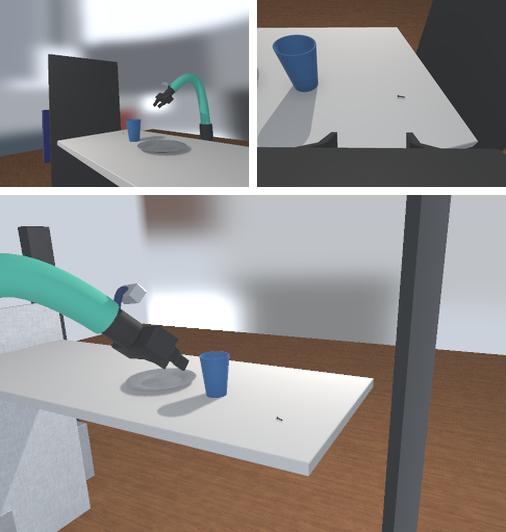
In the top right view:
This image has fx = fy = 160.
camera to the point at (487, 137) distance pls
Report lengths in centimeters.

51.5 cm.

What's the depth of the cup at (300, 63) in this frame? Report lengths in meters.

0.335 m.

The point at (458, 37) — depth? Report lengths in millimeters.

580 mm.

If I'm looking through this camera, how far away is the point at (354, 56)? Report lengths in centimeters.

53.6 cm.

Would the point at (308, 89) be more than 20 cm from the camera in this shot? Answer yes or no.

Yes.

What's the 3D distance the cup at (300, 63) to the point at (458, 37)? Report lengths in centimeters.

52.2 cm.

